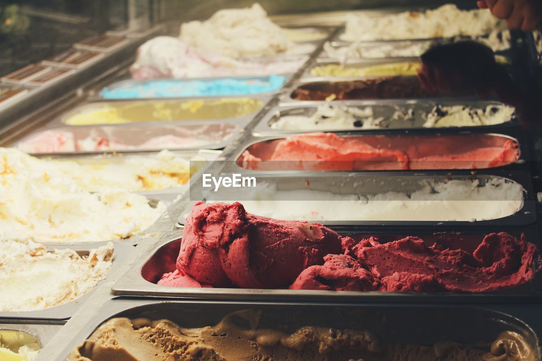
Q: Let me know the length of the stainless steel tray at [371, 186].
A: around 35.1 cm
Q: How long is it, the white vanilla ice cream at [393, 204]?
A: around 31.8 cm
Q: What distance is there between the stainless steel tray at [371, 186] and the white vanilla ice cream at [393, 204]?
A: around 3.0 cm
